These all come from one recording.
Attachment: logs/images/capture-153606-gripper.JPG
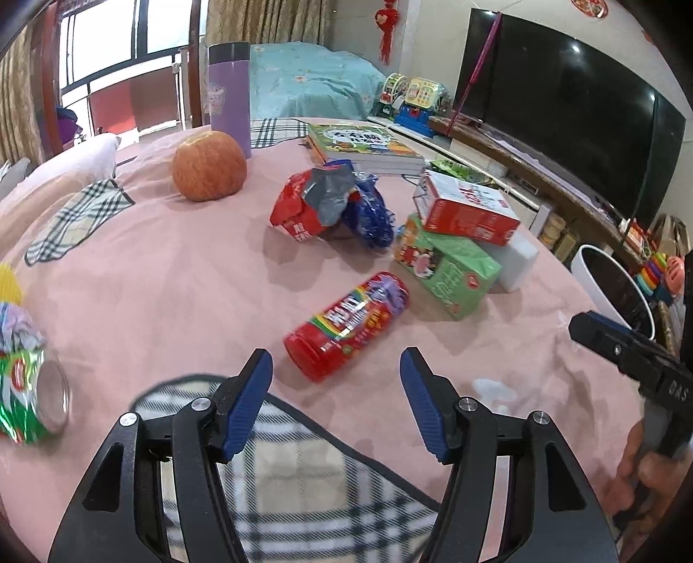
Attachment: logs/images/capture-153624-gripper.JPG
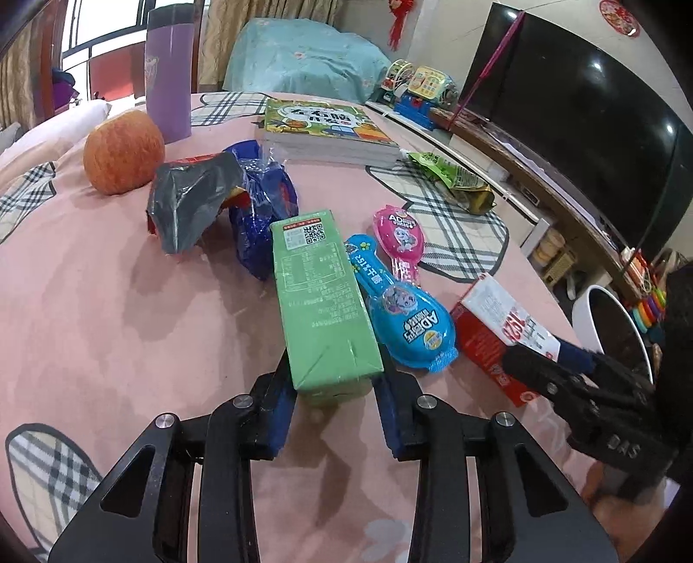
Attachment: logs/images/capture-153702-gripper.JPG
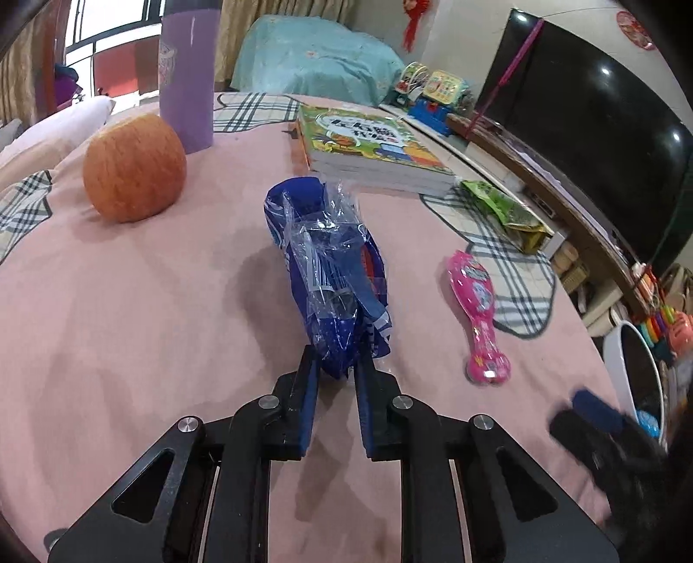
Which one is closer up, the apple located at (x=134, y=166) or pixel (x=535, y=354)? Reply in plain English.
The apple located at (x=134, y=166), it seems.
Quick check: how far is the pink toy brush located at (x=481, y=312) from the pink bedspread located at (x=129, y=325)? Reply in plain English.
Looks like 8.6 in.
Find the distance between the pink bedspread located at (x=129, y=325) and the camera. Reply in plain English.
Estimated at 4.5 in.
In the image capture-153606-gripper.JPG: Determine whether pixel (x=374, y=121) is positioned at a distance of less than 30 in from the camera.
nope
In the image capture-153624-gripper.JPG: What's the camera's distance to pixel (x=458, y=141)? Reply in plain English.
39.4 in from the camera.
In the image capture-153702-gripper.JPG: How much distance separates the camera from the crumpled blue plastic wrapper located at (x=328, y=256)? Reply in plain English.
Estimated at 4.4 in.
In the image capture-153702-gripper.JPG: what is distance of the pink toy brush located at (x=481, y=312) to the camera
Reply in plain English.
The pink toy brush located at (x=481, y=312) sits about 6.4 in away.
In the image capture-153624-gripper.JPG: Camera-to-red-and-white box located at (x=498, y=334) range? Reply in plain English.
Maybe 5.2 in.
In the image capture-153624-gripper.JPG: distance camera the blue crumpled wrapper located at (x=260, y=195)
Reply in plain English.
Depth: 5.6 in.
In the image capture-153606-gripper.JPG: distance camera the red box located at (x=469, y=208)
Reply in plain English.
Looks like 6.9 in.
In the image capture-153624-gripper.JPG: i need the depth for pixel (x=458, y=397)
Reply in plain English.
It's roughly 5.3 in from the lens.
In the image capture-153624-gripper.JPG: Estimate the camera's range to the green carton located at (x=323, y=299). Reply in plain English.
Around 4.2 in.
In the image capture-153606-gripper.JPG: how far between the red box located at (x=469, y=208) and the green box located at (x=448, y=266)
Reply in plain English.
About 1.9 in.
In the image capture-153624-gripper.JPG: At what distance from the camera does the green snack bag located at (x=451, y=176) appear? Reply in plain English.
Roughly 11.0 in.
